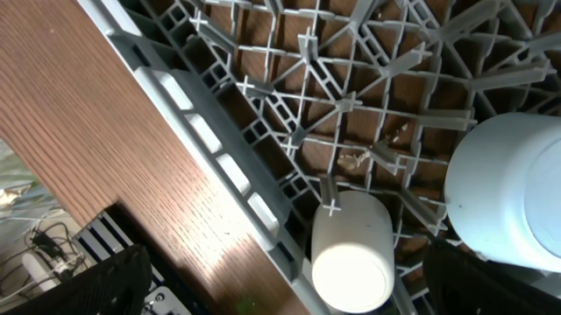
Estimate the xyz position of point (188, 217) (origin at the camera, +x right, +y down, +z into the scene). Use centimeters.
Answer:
(-10.8, 6.8, 32.6)

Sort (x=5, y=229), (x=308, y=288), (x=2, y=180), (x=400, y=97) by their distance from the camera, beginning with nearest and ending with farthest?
(x=308, y=288) → (x=400, y=97) → (x=2, y=180) → (x=5, y=229)

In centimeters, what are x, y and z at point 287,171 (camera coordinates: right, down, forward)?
(0.4, 1.4, 29.4)

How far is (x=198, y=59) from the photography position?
0.924ft

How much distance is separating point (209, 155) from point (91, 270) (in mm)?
141

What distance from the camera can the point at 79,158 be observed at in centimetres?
32.9

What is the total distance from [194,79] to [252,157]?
0.298 ft

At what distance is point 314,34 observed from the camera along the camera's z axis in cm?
26.0

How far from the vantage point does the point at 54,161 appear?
333 millimetres

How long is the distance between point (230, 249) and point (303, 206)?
103 mm

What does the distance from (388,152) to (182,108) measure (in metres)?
0.182

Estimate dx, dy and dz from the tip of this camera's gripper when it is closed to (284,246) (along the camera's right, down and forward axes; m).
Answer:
(0.002, 0.038, 0.136)

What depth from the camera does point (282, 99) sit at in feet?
0.910

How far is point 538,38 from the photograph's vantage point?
0.237m

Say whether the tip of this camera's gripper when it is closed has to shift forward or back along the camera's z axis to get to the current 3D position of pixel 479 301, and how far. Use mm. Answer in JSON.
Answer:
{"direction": "back", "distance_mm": 29}

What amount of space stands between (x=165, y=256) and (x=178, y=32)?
9.87 inches

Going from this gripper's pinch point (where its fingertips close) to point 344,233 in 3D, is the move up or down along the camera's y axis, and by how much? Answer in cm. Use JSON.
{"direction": "down", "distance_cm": 2.2}

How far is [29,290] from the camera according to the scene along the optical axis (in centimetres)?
130.7

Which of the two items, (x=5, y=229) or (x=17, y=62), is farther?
(x=5, y=229)

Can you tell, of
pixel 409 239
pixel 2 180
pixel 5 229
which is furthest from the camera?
pixel 5 229

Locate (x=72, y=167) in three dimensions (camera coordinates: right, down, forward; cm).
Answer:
(-24.8, 1.1, 33.2)

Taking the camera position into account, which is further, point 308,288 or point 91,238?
point 91,238

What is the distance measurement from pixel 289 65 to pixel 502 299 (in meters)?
0.249

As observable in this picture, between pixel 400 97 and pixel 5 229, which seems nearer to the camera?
pixel 400 97

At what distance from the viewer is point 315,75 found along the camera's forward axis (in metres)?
0.267

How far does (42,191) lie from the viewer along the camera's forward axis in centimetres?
107.9

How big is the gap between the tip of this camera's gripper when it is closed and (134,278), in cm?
4.7
